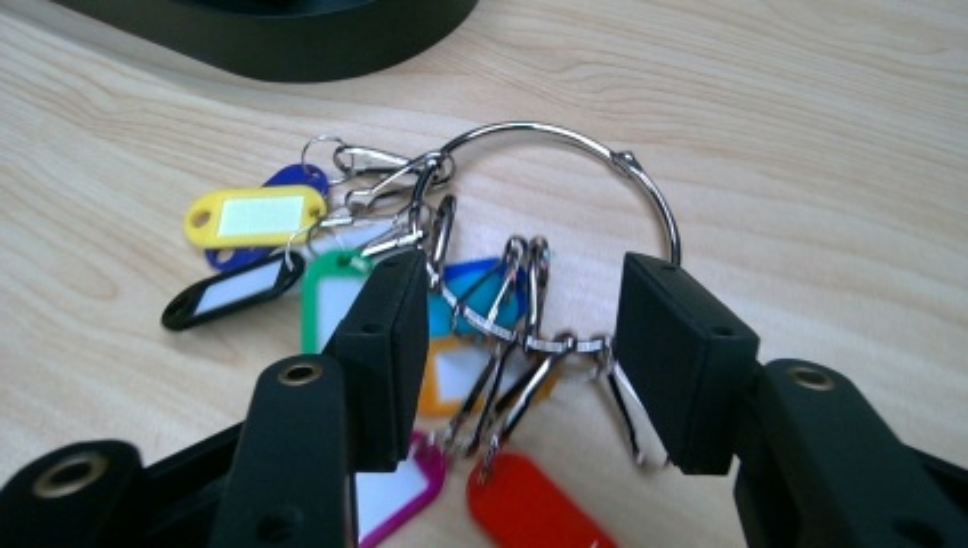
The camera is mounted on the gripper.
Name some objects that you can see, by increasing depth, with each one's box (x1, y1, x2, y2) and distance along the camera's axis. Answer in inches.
- red key tag: [466, 452, 616, 548]; 5.1 in
- blue key tag: [356, 432, 447, 548]; 5.1 in
- green key tag: [301, 249, 372, 354]; 5.4 in
- black key tag: [162, 253, 306, 331]; 5.9 in
- yellow key tag: [185, 185, 326, 249]; 6.4 in
- blue key tag: [205, 164, 329, 272]; 6.7 in

